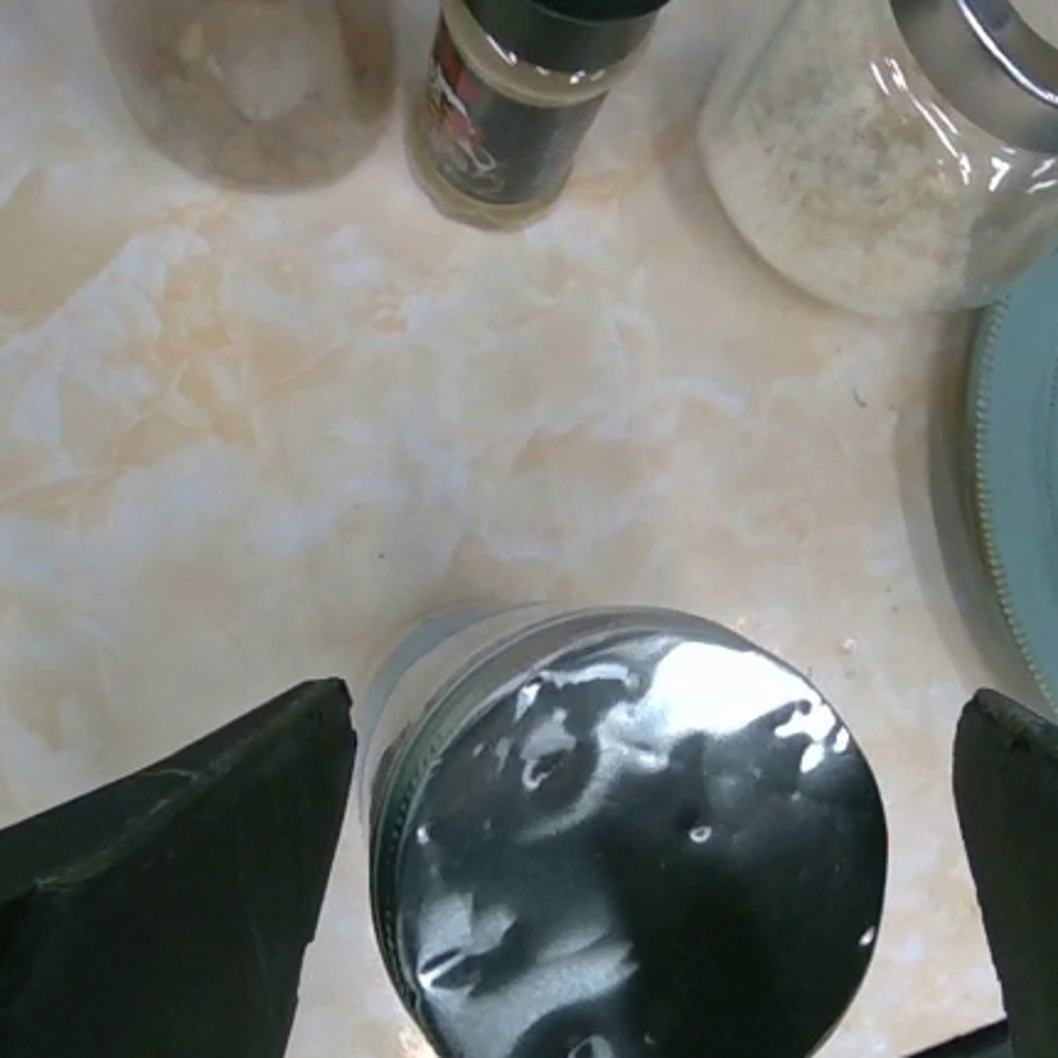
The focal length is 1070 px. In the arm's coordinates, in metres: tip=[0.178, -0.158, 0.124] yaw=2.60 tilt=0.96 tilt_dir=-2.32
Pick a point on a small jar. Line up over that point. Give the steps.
Small jar: at (252, 67)
Where the gripper would land: (642, 716)
Offset right in the image ≈ -0.063 m
Offset up in the image ≈ 0.141 m
Image right, in the arm's axes = (cos(yaw), sin(yaw)) = (cos(2.60), sin(2.60)) = (-0.857, 0.516)
Image up, in the arm's axes = (-sin(yaw), cos(yaw)) = (-0.516, -0.857)
Move = offset right * image right + offset up * image up = -0.063 * (-0.857, 0.516) + 0.141 * (-0.516, -0.857) = (-0.019, -0.153) m
Target = tip + move = (0.178, -0.158) + (-0.019, -0.153) = (0.159, -0.311) m
Length of the move = sqrt((-0.019)^2 + (-0.153)^2) = 0.154 m
Lined up before moving (within 0.02 m)? 0.154 >= 0.02, so no
